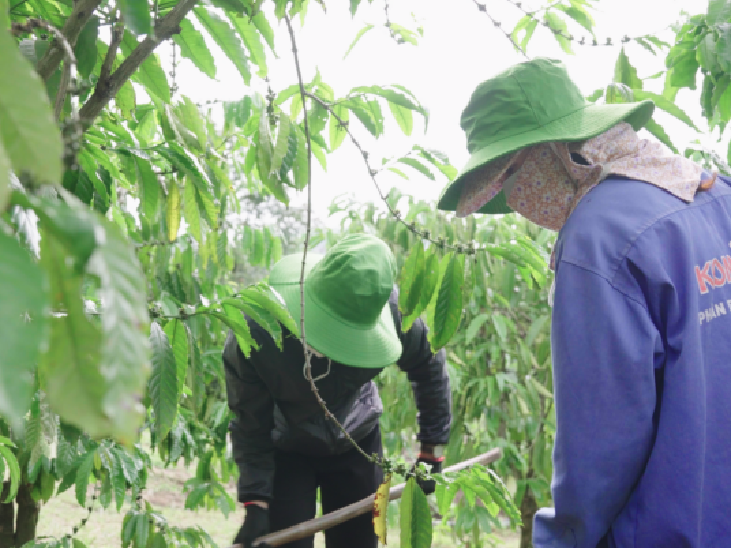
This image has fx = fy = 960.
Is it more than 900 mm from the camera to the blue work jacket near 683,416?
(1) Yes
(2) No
1
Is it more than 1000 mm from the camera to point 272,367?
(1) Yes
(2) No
1
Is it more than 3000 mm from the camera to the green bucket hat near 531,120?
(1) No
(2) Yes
1
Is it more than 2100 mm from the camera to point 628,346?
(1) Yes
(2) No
2
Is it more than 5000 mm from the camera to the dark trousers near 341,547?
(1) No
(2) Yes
1
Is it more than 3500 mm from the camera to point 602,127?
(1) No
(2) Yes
1
